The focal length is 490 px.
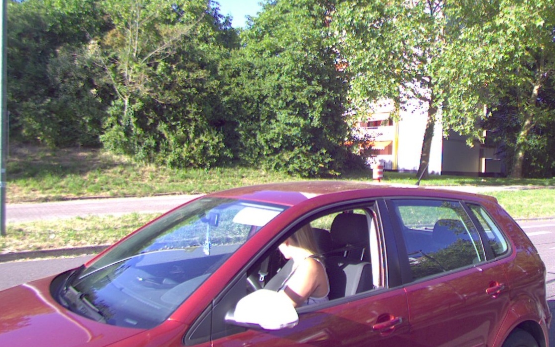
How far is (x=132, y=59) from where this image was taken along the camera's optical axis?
65.8ft

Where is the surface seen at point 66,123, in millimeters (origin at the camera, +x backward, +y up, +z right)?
(-20438, 1859, -8149)

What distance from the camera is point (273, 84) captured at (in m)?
22.4

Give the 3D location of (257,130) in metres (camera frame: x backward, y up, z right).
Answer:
(-21.84, 1.80, -0.81)

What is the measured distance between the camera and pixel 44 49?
2255cm

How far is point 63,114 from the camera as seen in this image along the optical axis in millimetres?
20321

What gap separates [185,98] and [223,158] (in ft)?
9.51

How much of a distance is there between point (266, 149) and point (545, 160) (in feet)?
84.7

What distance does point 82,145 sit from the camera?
20320mm

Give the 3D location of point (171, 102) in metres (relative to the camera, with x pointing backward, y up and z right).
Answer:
(-21.94, 2.93, -4.49)

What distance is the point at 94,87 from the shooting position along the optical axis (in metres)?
20.9

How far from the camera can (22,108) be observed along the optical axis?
19.6 meters

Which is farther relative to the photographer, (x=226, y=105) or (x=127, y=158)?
(x=226, y=105)

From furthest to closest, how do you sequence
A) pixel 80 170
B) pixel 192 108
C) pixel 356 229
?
pixel 192 108 > pixel 80 170 > pixel 356 229

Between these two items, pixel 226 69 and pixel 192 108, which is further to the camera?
pixel 226 69

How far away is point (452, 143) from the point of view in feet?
146

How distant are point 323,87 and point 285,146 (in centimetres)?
378

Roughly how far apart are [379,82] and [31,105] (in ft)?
44.5

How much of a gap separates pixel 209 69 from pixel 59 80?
574cm

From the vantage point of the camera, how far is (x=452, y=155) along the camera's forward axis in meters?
44.4

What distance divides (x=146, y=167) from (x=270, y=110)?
6122 mm

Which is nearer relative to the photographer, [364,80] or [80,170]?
[80,170]

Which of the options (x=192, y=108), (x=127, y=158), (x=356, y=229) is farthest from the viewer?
(x=192, y=108)
